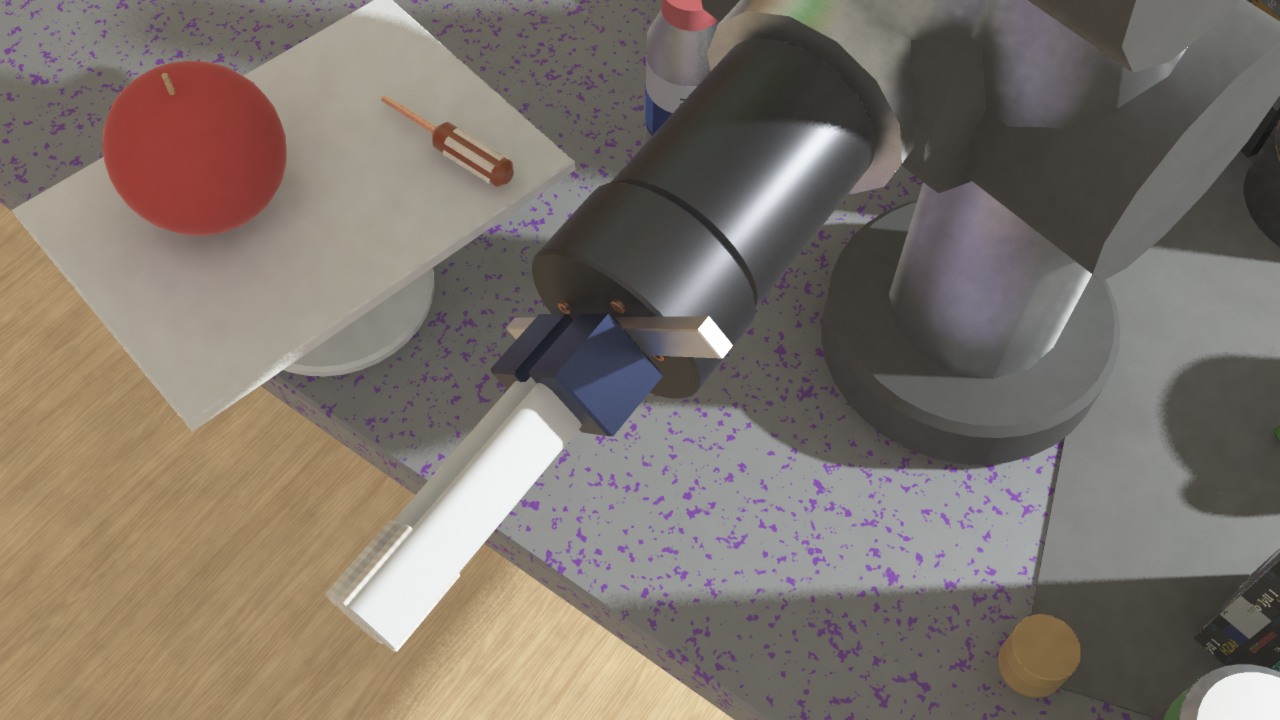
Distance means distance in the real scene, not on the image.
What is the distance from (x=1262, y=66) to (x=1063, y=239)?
85 millimetres

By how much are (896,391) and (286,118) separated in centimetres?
31.3

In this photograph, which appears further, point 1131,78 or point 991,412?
point 991,412

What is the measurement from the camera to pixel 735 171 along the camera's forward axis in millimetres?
405

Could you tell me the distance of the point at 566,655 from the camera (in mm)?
1474

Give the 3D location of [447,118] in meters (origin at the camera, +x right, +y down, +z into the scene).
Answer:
(-0.091, -0.114, 0.610)

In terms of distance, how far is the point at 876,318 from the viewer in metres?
0.61

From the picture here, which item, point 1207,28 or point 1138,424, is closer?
point 1207,28

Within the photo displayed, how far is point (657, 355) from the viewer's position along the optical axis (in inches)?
15.43

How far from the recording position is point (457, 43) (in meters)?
0.76

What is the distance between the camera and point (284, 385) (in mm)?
636

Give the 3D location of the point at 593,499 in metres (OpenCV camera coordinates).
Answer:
(-0.022, 0.065, 0.603)

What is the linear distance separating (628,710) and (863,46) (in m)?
1.14

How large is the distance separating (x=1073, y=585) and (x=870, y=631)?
0.10 meters

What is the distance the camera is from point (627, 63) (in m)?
0.75

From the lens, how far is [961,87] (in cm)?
42.5

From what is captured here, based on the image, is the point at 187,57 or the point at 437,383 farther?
the point at 187,57

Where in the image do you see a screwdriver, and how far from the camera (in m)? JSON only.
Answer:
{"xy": [463, 148], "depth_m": 0.582}
